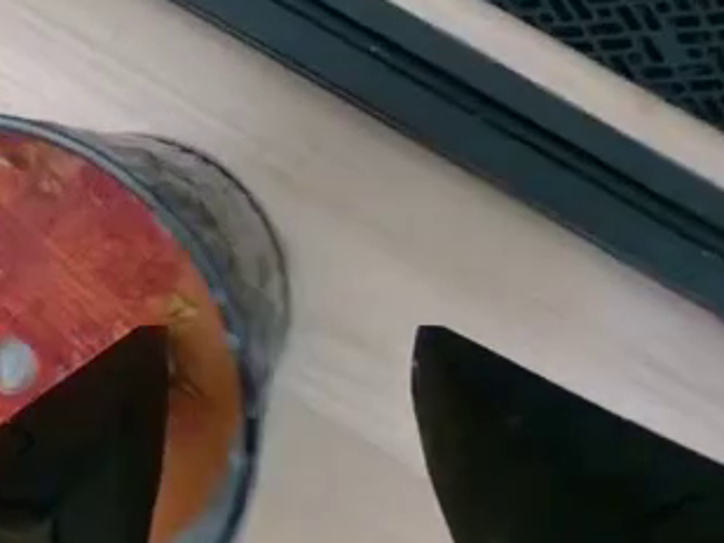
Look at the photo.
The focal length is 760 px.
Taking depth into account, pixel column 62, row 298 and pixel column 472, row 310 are 101 millimeters apart.
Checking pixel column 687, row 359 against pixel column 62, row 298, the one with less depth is pixel column 62, row 298.
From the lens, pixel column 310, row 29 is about 153 millimeters away.
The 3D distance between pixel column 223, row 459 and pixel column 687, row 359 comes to 120 millimeters.
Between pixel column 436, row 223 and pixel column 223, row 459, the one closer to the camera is pixel column 223, row 459.
